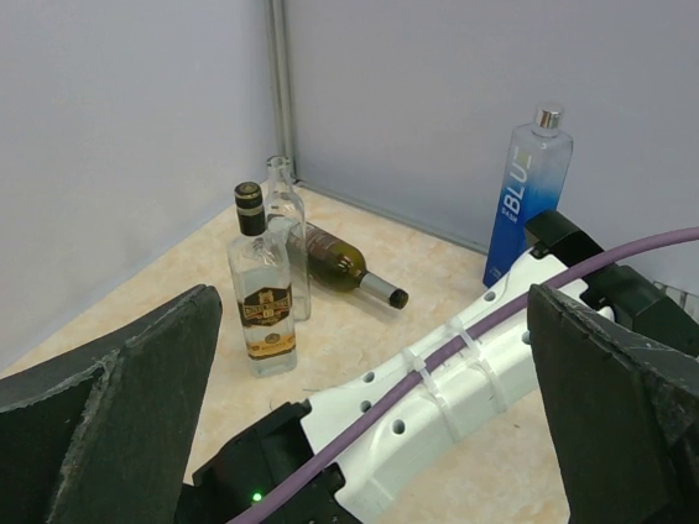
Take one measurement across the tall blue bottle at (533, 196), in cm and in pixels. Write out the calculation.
Physical span ≈ 7.7 cm
Edge pixels: (501, 190), (558, 202)
Apparent span = √((558 − 501)² + (202 − 190)²) = 58 px
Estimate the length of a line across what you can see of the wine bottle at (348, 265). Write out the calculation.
Physical span ≈ 7.1 cm
Edge pixels: (335, 290), (358, 249)
Apparent span = √((358 − 335)² + (290 − 249)²) = 47 px
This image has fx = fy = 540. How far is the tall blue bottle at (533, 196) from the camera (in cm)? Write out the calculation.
Depth = focal length × physical span ÷ apparent span = 540 × 7.7 ÷ 58 = 71.7 cm
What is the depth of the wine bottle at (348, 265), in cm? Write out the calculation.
Depth = focal length × physical span ÷ apparent span = 540 × 7.1 ÷ 47 = 81.6 cm
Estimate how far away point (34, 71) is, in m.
0.641
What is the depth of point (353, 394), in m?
0.302
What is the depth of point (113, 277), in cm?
84.9
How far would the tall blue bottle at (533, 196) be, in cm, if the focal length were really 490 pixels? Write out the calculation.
Depth = focal length × physical span ÷ apparent span = 490 × 7.7 ÷ 58 = 65.1 cm
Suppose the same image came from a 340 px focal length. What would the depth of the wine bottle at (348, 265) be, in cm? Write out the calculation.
Depth = focal length × physical span ÷ apparent span = 340 × 7.1 ÷ 47 = 51.4 cm
